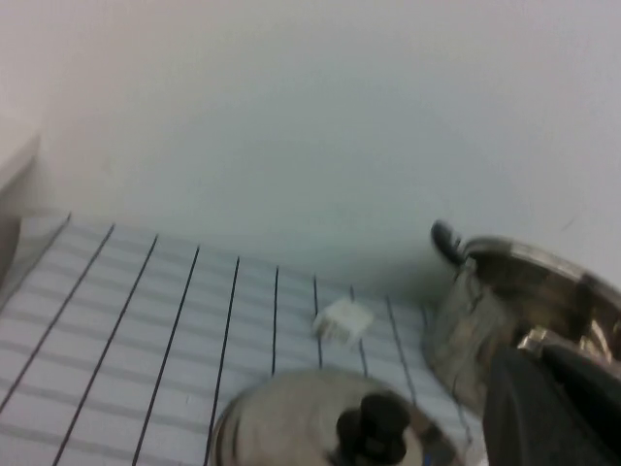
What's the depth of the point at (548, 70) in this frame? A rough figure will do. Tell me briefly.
Estimated at 63 cm.
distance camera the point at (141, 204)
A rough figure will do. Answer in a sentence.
That's 68 cm.
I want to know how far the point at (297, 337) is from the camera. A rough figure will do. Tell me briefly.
Somewhere near 61 cm.
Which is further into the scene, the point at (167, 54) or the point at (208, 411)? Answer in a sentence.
I think the point at (167, 54).
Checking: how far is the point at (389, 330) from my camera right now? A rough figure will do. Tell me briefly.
About 69 cm.
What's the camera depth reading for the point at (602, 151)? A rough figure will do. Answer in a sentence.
Its depth is about 67 cm.
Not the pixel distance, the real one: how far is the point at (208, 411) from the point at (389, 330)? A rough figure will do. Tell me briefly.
28 cm or so.
